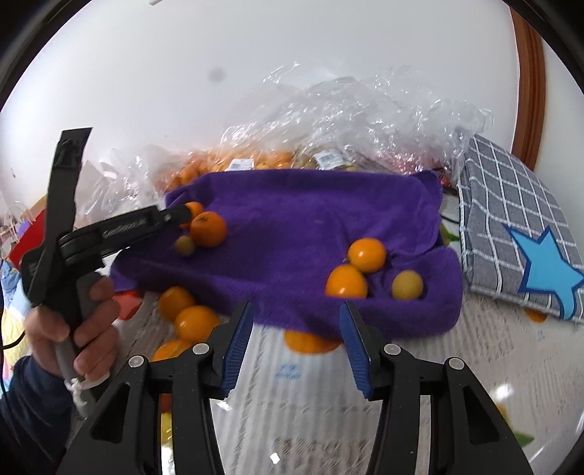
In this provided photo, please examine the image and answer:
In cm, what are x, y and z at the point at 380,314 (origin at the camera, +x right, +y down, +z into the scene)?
(5.5, 4.3, 13.5)

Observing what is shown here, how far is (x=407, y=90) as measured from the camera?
0.706 feet

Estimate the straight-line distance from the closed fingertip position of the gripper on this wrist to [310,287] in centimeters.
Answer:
6.3

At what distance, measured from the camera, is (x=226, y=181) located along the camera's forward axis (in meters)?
0.330

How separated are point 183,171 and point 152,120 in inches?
8.80

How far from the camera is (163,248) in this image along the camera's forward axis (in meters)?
0.247

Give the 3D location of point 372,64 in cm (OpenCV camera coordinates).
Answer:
(14.5, -34.5, 29.9)

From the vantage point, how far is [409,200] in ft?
0.830

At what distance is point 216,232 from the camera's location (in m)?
0.233

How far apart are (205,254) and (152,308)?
0.085 m

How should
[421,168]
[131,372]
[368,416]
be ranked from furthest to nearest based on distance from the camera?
[421,168] > [368,416] > [131,372]

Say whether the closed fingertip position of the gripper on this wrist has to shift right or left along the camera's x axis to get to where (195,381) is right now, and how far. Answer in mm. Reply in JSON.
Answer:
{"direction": "left", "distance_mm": 32}

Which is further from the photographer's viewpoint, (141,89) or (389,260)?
(141,89)

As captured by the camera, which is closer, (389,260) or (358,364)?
(358,364)

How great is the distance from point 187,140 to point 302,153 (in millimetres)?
308

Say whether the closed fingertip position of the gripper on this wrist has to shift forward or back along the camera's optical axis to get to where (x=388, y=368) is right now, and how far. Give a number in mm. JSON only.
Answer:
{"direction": "back", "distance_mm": 65}

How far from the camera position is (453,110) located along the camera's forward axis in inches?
8.26

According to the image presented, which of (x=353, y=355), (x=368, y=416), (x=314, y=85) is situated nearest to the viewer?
(x=353, y=355)

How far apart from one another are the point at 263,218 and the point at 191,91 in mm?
376

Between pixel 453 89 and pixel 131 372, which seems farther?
pixel 453 89

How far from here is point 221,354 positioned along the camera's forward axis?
72mm

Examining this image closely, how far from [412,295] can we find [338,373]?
0.079m

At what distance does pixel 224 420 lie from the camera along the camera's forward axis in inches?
4.54

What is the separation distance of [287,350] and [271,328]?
0.93 inches

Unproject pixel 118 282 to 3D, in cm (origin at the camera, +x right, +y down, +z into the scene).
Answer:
(-21.3, 4.0, 20.5)

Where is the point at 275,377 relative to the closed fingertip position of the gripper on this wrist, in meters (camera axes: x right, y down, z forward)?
(-0.015, 0.055, 0.010)

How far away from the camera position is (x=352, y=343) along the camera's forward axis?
0.083 m
